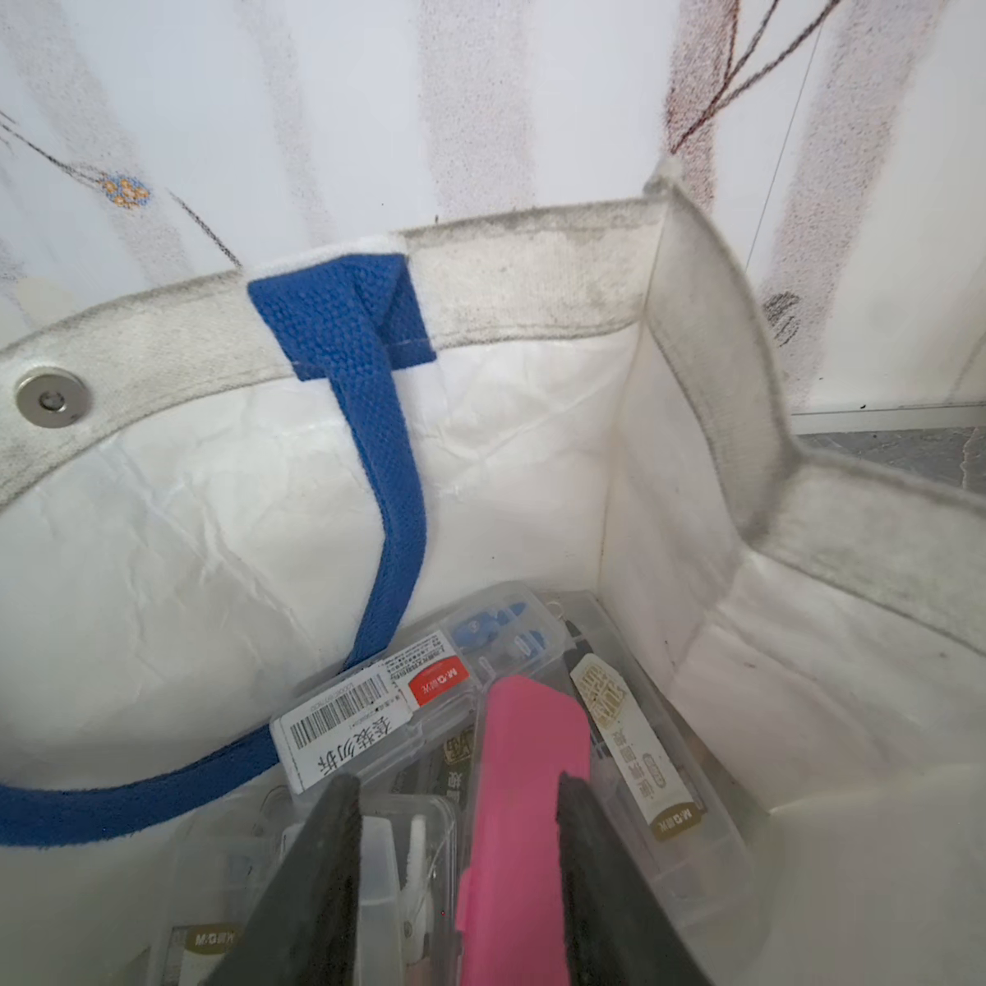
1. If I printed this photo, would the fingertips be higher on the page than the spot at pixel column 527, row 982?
Yes.
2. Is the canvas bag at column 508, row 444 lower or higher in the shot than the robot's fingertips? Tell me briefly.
In the shot, the canvas bag at column 508, row 444 appears higher than the robot's fingertips.
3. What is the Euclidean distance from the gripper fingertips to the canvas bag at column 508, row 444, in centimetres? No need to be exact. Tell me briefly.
Around 10 cm to the canvas bag at column 508, row 444.
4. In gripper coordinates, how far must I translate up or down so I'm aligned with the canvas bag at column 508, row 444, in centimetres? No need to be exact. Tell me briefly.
Go 2 cm up.
